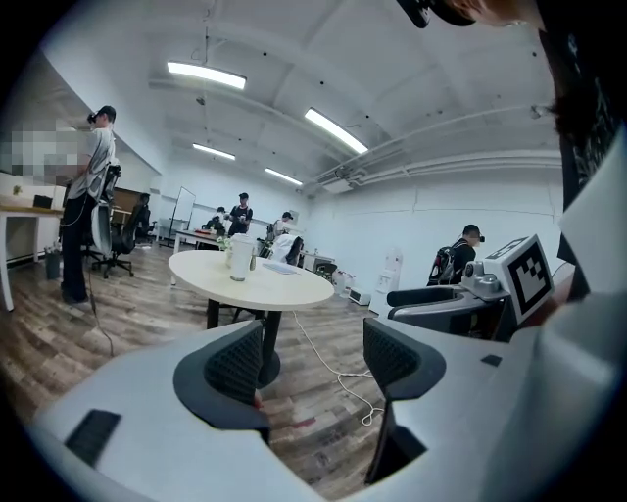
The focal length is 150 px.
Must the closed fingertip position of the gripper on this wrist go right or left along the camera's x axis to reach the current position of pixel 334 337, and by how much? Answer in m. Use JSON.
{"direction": "right", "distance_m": 0.248}

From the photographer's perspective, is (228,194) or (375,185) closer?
(375,185)

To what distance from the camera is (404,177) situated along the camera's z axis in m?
3.02

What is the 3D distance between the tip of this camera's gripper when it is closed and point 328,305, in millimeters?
2809

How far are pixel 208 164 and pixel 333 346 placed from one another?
6.40 m

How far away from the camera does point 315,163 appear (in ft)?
14.17

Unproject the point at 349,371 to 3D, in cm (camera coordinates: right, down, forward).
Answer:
(31.9, 107.8, 107.7)

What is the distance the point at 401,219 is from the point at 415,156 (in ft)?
4.99

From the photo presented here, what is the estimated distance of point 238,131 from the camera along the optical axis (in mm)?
3201

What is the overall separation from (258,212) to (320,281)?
17.105 feet

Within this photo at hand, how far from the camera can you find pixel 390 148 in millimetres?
2872

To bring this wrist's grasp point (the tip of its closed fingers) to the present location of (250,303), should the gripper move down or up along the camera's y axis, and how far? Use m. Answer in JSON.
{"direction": "down", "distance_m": 0.124}

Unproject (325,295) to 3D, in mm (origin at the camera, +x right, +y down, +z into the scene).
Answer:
(63, 231, 721)

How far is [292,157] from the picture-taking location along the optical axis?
4.22 meters

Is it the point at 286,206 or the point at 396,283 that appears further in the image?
the point at 286,206

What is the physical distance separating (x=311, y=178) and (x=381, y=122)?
3051mm

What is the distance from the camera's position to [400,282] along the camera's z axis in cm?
271.1

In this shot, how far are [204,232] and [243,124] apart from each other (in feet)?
9.91

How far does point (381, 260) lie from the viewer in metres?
3.19

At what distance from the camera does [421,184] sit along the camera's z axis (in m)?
2.65

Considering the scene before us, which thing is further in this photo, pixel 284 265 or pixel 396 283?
pixel 396 283

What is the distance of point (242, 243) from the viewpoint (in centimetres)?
59.3

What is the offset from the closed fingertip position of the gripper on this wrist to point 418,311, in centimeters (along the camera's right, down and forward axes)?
(8.9, 0.4, 0.4)

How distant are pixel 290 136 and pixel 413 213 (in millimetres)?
3538

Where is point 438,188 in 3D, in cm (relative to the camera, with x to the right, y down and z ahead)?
(251.1, -122.2, 232.9)

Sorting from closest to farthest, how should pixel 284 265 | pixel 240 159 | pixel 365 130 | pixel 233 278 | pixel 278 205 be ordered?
1. pixel 233 278
2. pixel 284 265
3. pixel 365 130
4. pixel 240 159
5. pixel 278 205

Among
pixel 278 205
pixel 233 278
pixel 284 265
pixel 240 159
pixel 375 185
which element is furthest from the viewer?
pixel 278 205
